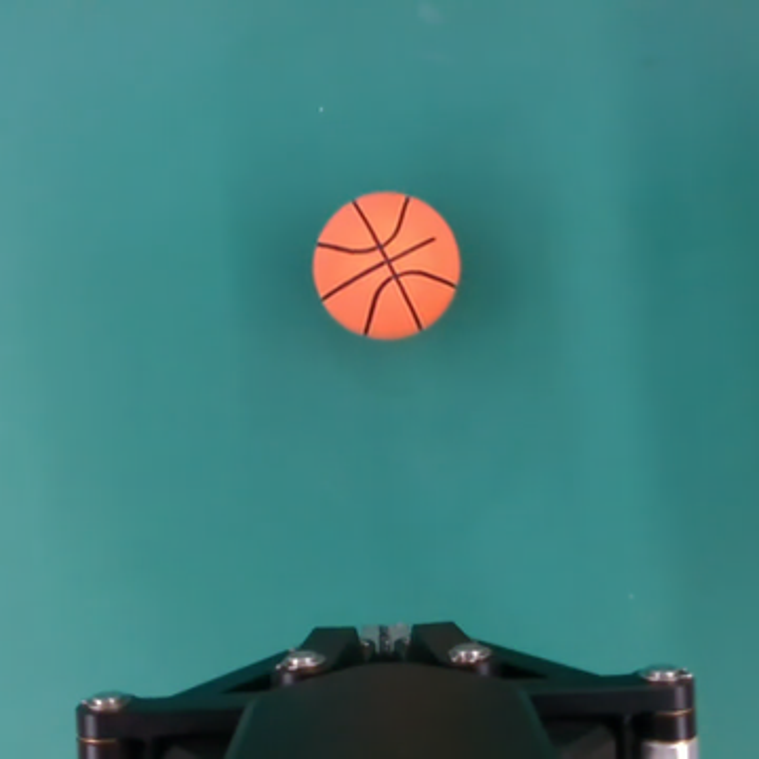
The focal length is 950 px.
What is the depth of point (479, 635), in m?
0.44
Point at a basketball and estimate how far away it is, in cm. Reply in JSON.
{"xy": [386, 266], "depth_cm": 37.2}
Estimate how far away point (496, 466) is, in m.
0.43
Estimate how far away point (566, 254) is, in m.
0.43
